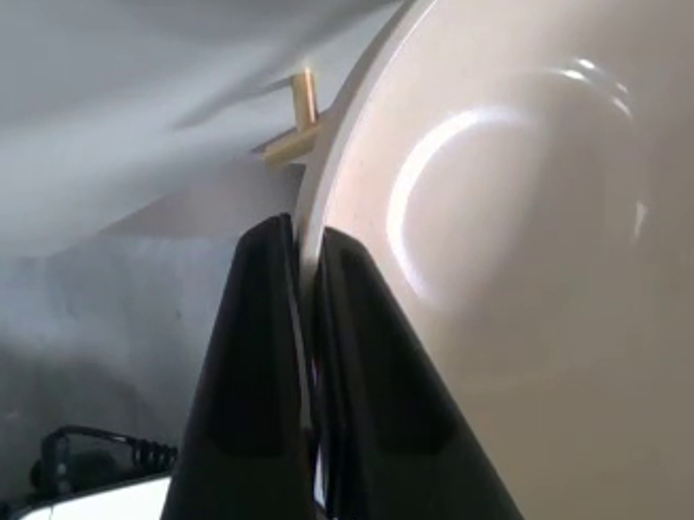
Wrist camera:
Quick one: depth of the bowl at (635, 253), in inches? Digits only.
7.9
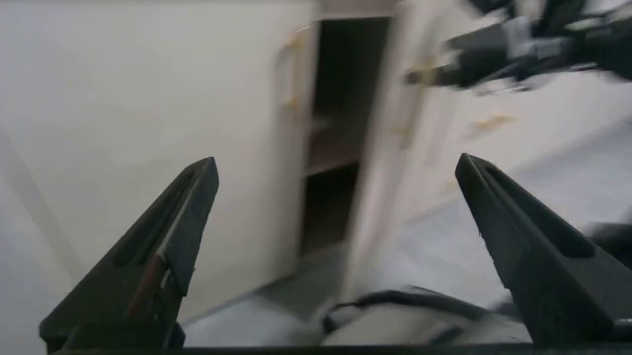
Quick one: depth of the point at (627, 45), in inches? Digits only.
14.8
